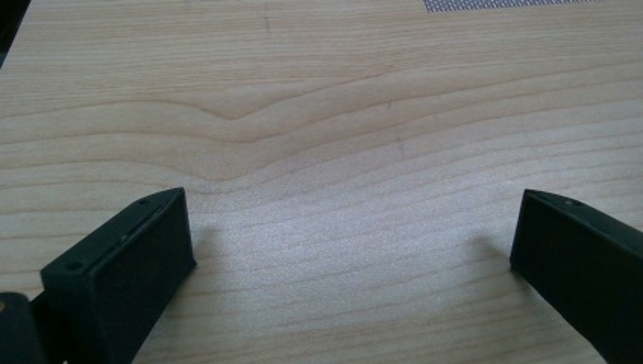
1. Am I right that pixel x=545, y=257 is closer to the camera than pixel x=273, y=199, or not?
Yes.
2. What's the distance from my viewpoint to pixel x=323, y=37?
14.9 centimeters.
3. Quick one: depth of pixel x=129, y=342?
6.5 centimeters.
